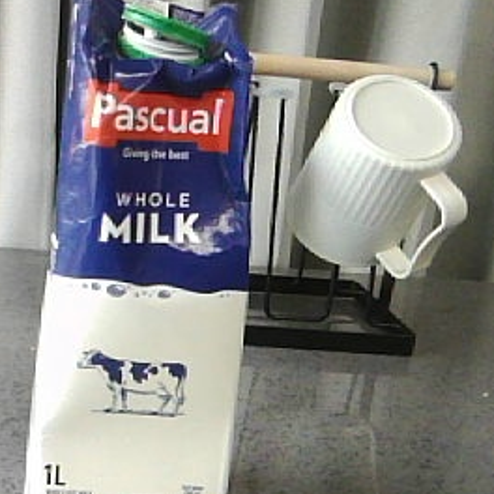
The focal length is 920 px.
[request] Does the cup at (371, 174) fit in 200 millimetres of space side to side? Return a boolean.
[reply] True
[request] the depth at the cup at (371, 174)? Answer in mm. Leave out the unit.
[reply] 526
